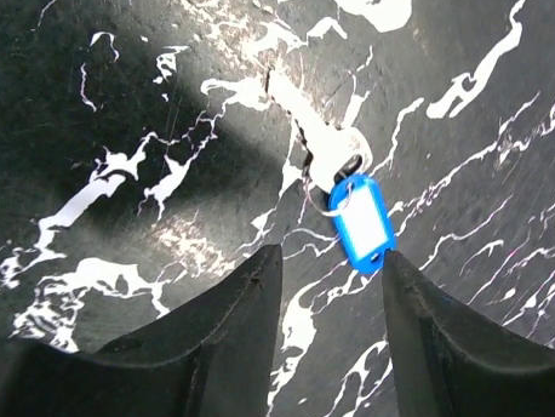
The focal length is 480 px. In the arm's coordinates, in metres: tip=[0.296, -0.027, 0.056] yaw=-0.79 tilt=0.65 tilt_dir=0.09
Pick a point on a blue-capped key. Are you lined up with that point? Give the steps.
Blue-capped key: pixel (362, 222)
Going straight down, the gripper lands at: (288, 216)
Offset right in the picture ≈ 0.030 m
Offset up in the picture ≈ -0.006 m
Picture right, in the arm's axes = (cos(yaw), sin(yaw)) = (cos(-0.79), sin(-0.79)) = (0.704, -0.710)
Picture up, in the arm's axes = (-sin(yaw), cos(yaw)) = (0.710, 0.704)
Move = offset right × picture right + offset up × picture up = 0.030 × (0.704, -0.710) + (-0.006) × (0.710, 0.704) = (0.017, -0.026) m
Target = tip + move = (0.296, -0.027) + (0.017, -0.026) = (0.313, -0.053) m
Length of the move = √(0.017² + (-0.026)²) = 0.031 m
Lined up (within 0.02 m)? 0.031 ≥ 0.02, so no
